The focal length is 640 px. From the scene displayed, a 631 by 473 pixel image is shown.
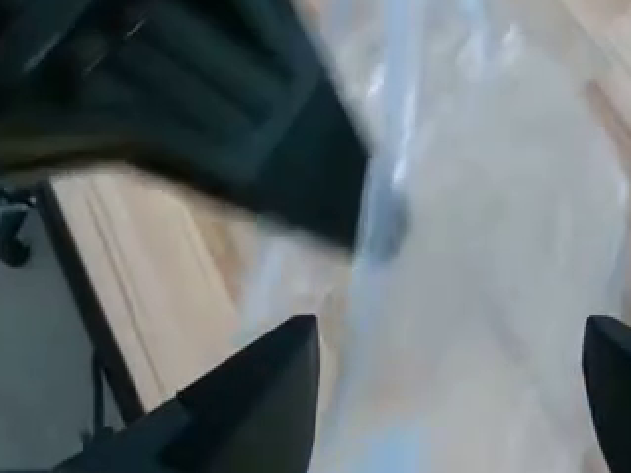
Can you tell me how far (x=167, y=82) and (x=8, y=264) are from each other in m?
1.730

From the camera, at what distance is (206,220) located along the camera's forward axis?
1.427 ft

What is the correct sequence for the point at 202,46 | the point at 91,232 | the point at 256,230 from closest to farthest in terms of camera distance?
1. the point at 202,46
2. the point at 256,230
3. the point at 91,232

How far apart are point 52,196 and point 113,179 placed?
62 millimetres

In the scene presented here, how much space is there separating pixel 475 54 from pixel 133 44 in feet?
0.932

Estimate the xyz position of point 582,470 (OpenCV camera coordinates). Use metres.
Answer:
(0.133, 0.116, 0.304)

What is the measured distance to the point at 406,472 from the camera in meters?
0.349

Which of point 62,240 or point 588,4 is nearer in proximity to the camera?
point 588,4

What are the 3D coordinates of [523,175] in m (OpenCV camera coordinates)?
(0.112, -0.033, 0.334)

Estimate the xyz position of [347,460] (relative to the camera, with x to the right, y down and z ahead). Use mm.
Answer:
(19, 128, 367)

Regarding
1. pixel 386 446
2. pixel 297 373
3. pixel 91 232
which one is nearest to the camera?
pixel 297 373

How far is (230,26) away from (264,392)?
0.068m

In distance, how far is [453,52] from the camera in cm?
36.1

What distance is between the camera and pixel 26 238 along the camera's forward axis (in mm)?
1670

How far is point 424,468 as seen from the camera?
13.54 inches

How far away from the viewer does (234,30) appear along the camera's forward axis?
11.6 cm

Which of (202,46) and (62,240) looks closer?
(202,46)

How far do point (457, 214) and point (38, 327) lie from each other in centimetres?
148.3

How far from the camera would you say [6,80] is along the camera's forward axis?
0.092 meters

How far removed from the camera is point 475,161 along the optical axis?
34.8 centimetres

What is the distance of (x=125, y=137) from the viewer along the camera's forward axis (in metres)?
0.107

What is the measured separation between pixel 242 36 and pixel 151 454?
0.077 meters
